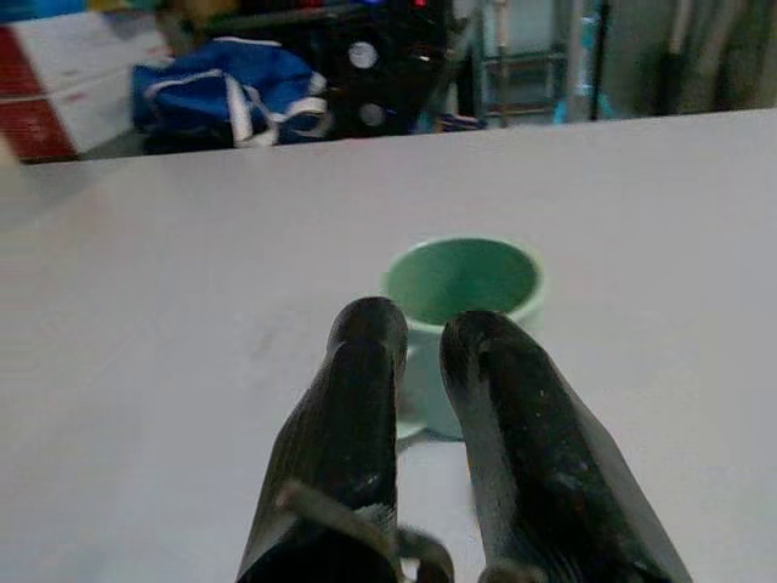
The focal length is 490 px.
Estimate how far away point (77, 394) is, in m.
0.32
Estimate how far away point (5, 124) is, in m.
0.88
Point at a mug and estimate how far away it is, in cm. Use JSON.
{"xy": [443, 278], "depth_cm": 27.0}
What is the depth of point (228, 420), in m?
0.28
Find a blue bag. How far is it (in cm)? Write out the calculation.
Location: (244, 91)
Edges: (132, 92), (319, 92)
Size in the image = 319 − 132 = 187 px
Actual size ≈ 32.5 cm
Distance from the camera = focal length × actual size / size in the image = 490 × 32.5 / 187 = 85.2 cm
